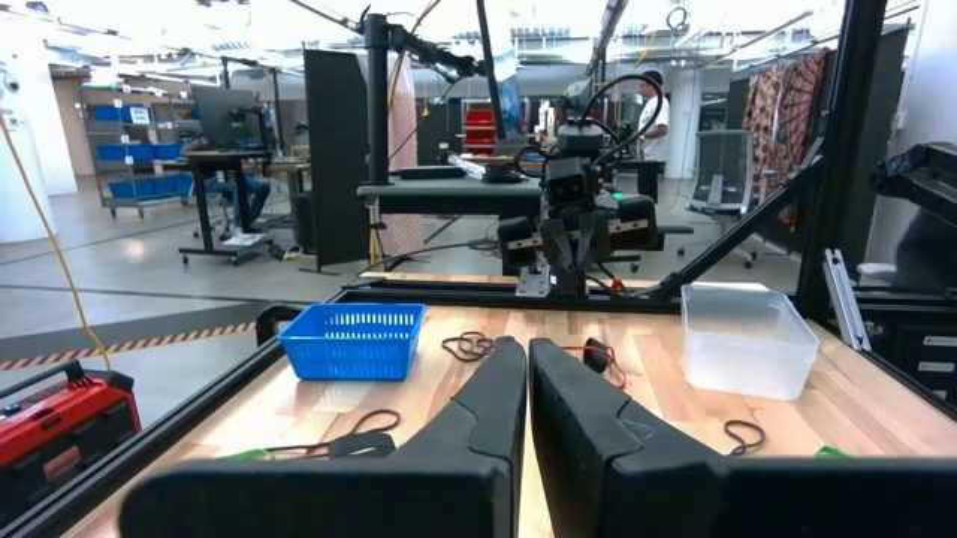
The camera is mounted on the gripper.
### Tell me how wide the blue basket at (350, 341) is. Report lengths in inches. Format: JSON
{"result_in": 5.8}

